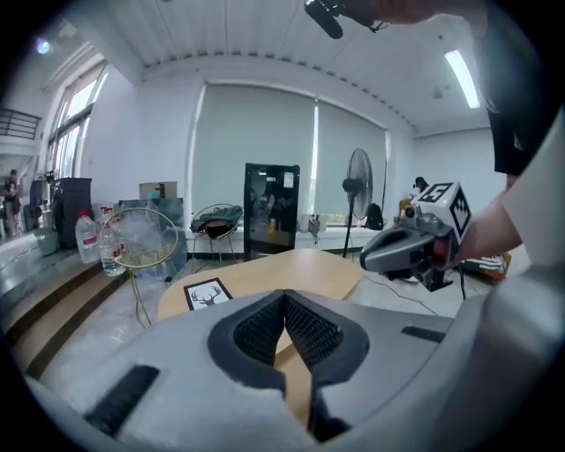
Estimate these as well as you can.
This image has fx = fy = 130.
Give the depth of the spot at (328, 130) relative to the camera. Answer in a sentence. Seen from the camera, the spot at (328, 130) lies at a depth of 1.87 m.
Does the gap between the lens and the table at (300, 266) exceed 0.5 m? yes
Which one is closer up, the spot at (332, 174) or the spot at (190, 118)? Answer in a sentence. In the comparison between the spot at (332, 174) and the spot at (190, 118), the closer to the camera is the spot at (190, 118).
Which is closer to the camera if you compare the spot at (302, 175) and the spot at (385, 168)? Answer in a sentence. The nearer to the camera, of the spot at (302, 175) and the spot at (385, 168), is the spot at (302, 175).
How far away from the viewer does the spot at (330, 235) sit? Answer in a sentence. The camera sees the spot at (330, 235) at a depth of 1.98 m.
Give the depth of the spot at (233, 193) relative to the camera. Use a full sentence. The distance from the camera to the spot at (233, 193) comes out to 1.71 m.
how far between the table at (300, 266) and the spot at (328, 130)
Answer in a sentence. A string stretched from the table at (300, 266) to the spot at (328, 130) would measure 2.23 m.
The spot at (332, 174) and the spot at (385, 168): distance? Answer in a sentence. The direct distance between the spot at (332, 174) and the spot at (385, 168) works out to 1.48 m.
